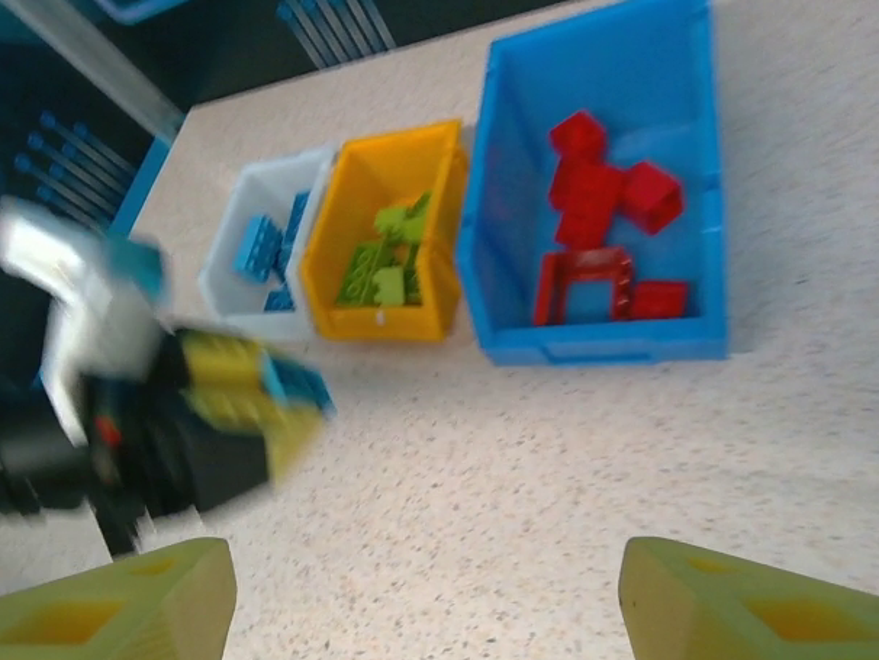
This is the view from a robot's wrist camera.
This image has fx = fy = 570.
For alignment with the blue bin at (633, 61), the direction of travel is right.
From where the picture was taken, the blue bin at (633, 61) is about 0.42 metres away.
